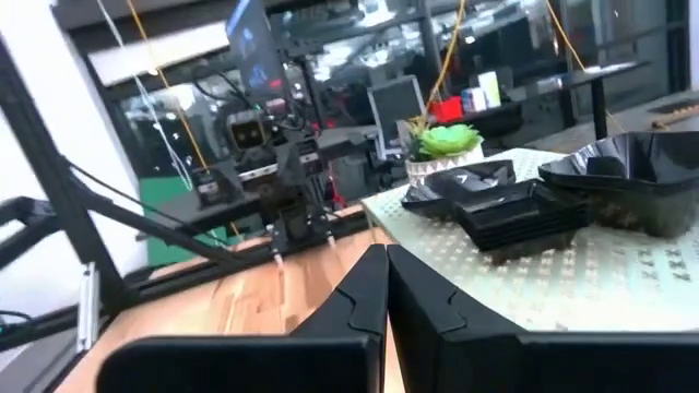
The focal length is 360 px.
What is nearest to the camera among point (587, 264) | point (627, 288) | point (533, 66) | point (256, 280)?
point (627, 288)

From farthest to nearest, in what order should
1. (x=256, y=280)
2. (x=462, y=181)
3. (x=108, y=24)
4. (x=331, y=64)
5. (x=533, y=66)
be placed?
(x=533, y=66)
(x=331, y=64)
(x=108, y=24)
(x=256, y=280)
(x=462, y=181)

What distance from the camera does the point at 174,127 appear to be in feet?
9.365

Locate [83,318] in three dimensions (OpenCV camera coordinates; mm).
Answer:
(-450, 203, 581)

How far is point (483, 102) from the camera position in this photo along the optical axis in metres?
2.334

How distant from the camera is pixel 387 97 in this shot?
10.823 ft

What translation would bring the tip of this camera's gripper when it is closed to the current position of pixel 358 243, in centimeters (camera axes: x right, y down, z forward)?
(-0.2, 7.0, 54.8)

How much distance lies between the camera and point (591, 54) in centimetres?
358.5

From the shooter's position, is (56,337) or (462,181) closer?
(462,181)

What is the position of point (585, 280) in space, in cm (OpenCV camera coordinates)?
(11.9, 4.3, 18.0)

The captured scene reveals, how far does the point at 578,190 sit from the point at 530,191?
34 mm

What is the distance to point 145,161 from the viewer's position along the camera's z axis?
9.346 feet

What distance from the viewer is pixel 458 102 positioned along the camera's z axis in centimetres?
235.6

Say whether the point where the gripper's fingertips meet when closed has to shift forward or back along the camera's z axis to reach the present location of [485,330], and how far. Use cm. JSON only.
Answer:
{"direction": "back", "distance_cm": 5.1}

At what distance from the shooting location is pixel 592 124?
338.1 centimetres

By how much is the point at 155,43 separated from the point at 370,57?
1.799m

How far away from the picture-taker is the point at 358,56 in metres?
3.285

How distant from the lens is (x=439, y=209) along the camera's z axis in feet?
0.927

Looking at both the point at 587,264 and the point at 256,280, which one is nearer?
the point at 587,264

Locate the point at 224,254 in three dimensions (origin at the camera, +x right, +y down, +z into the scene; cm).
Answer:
(-25.2, 11.3, 68.5)

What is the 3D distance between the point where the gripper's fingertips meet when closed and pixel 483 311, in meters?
0.047

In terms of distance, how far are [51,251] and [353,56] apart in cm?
266.4

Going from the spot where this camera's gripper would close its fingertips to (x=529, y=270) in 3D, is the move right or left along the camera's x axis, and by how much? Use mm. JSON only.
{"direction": "right", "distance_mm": 90}

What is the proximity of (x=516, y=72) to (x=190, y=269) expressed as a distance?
3.647 metres

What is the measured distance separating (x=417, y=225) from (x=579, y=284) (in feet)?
0.481

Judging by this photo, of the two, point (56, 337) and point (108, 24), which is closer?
point (56, 337)

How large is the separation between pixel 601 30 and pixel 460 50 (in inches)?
59.20
